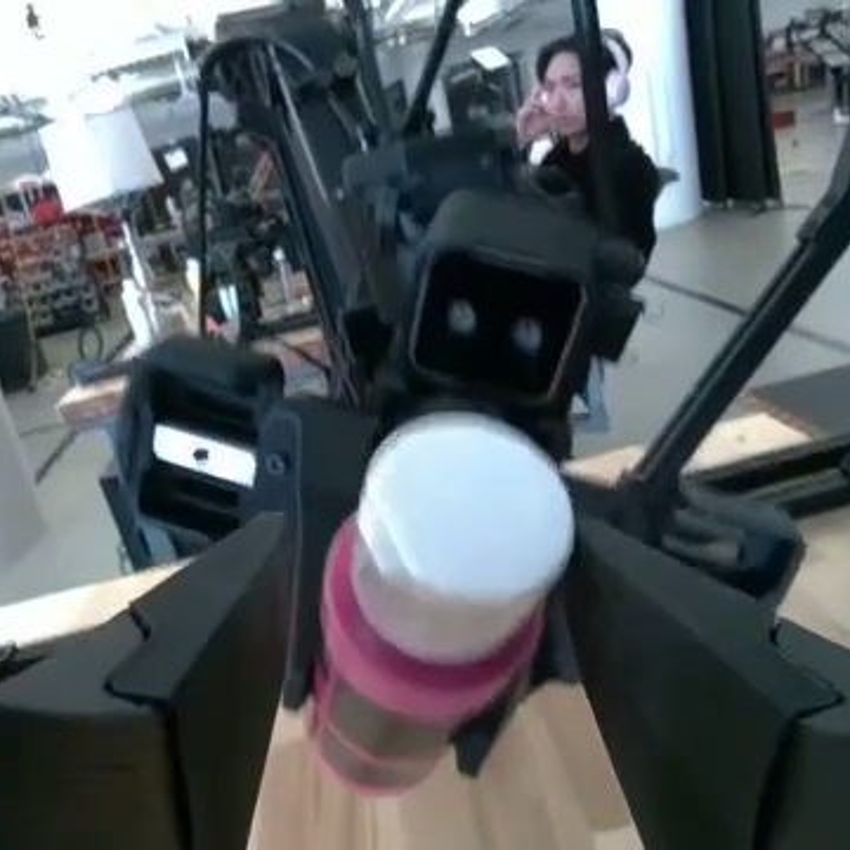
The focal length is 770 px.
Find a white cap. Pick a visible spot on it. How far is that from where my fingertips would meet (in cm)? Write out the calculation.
Where the fingertips would meet: pixel (434, 564), depth ≈ 11.0 cm
White cap: pixel (466, 511), depth ≈ 9.8 cm
Forward = object depth − fingertip depth = 9.8 − 11.0 = -1.2 cm
Right of the fingertips ≈ 0.3 cm
Down from the fingertips ≈ -0.9 cm
Total distance = √(forward² + right² + down²) = √((-1.2)² + 0.3² + (-0.9)²) = 1.5 cm
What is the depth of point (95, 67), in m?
4.443
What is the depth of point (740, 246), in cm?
450.8
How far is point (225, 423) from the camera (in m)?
0.228
